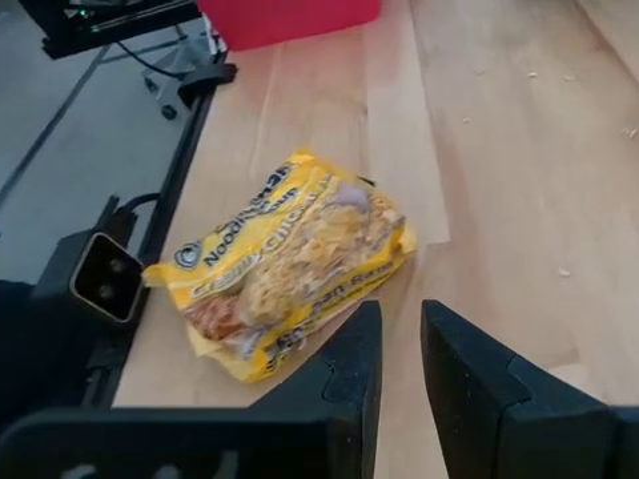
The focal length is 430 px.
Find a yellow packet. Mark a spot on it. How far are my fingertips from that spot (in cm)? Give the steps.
Where the fingertips would meet: pixel (406, 317), depth ≈ 10.9 cm
Yellow packet: pixel (262, 280), depth ≈ 21.2 cm
Ahead = object depth − fingertip depth = 21.2 − 10.9 = 10.3 cm
Right of the fingertips ≈ -6.0 cm
Down from the fingertips ≈ -0.1 cm
Straight-line distance = √(ahead² + right² + down²) = √(10.3² + (-6.0)² + (-0.1)²) = 11.9 cm
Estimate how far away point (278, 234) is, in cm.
22.8
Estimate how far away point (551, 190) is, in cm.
25.0
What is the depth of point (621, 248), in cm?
21.8
